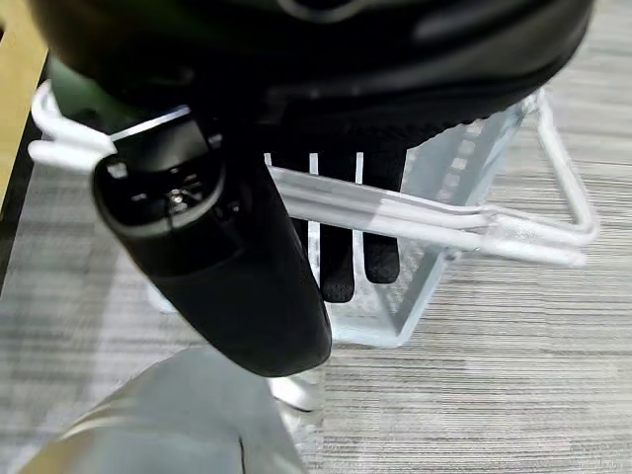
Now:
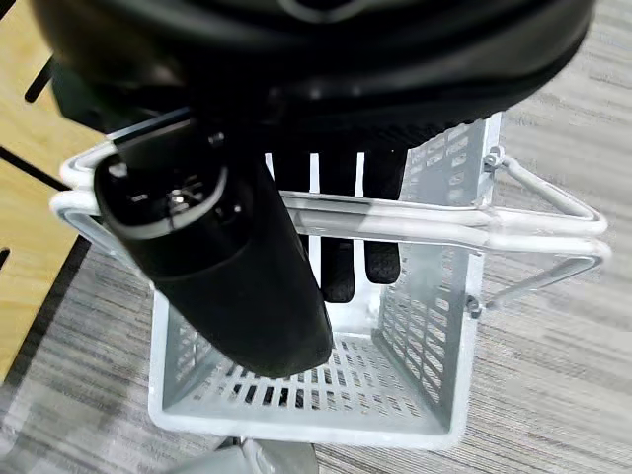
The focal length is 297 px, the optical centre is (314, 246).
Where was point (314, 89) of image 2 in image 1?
on the gripper
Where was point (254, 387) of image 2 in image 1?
hidden
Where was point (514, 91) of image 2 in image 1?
on the gripper
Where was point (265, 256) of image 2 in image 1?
on the gripper
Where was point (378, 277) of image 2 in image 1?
on the gripper
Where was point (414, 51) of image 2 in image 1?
on the gripper
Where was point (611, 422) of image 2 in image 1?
[497, 264]
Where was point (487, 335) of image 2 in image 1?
hidden
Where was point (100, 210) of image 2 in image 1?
on the gripper
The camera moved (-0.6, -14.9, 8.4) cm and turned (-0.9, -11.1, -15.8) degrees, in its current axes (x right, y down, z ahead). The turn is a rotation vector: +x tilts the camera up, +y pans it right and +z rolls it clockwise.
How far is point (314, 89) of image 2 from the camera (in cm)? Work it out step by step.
Match in image 1: it moves with the camera, so can't triangulate
Depth by eye ≈ 5.3 cm
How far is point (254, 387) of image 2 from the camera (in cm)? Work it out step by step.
Match in image 1: hidden, so can't triangulate
Depth by eye ≈ 28.4 cm
